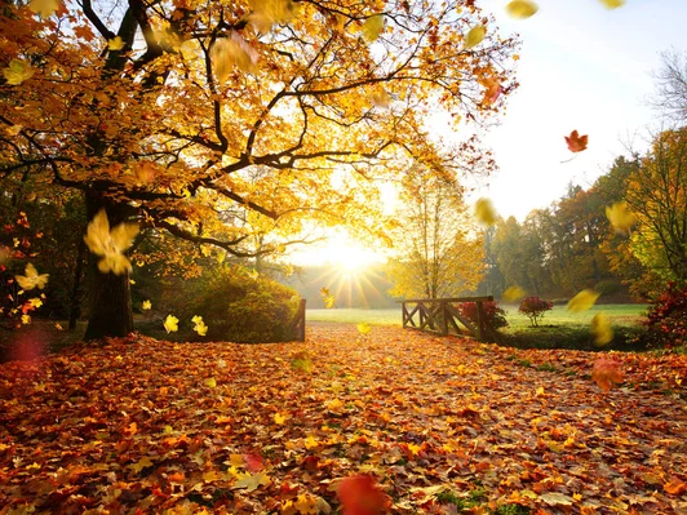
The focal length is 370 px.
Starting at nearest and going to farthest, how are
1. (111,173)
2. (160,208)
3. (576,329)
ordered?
1. (111,173)
2. (160,208)
3. (576,329)

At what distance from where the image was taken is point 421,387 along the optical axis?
5679 mm

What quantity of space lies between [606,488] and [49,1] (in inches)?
222

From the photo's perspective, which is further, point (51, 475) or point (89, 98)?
point (89, 98)

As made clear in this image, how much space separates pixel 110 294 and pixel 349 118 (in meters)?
6.72

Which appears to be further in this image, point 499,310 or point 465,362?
point 499,310

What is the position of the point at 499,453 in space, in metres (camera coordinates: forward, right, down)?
(3.33, 1.42, 1.79)

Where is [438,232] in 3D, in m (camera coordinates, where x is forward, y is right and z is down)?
(16.56, 4.30, -1.11)

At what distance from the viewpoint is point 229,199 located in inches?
351

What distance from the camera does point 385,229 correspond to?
9.37 meters

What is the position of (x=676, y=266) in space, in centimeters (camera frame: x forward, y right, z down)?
(1154, 1054, 28)

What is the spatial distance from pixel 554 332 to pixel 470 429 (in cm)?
1225

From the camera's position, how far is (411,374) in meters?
6.57

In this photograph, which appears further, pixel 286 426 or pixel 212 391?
pixel 212 391

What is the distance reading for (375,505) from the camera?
2427 mm

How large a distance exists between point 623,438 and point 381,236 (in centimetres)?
609

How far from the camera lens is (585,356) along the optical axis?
7.68m

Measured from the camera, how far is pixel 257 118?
677 centimetres

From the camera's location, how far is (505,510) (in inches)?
95.7

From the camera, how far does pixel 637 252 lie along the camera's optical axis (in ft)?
47.5

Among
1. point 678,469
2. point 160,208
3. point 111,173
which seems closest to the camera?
point 678,469

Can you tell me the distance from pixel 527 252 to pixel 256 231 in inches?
1934

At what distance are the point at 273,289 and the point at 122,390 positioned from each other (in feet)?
28.6
